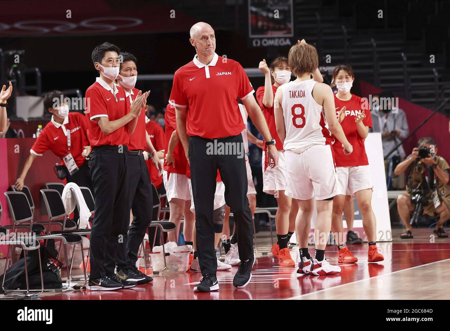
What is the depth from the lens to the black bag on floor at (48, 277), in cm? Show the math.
Opposite edges: (20, 282), (62, 281)
True span parallel to the image plane ≈ 33.4 cm
Span in pixels = √((62 - 20)² + (282 - 281)²) = 42 px
Focal length ≈ 610 px
Distance from the camera = focal length · true span / span in pixels = 610 · 33.4 / 42 = 485.1 cm
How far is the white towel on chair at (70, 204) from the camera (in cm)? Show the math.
Opposite edges: (66, 183), (85, 228)
True span parallel to the image plane ≈ 40.7 cm
Span in pixels = √((85 - 66)² + (228 - 183)²) = 49 px
Distance from the camera = focal length · true span / span in pixels = 610 · 40.7 / 49 = 506.7 cm
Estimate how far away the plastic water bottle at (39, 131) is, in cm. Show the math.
Opposite edges: (40, 124), (36, 137)
True span parallel to the image plane ≈ 17.1 cm
Span in pixels = √((40 - 36)² + (137 - 124)²) = 14 px
Distance from the camera = focal length · true span / span in pixels = 610 · 17.1 / 14 = 745.1 cm
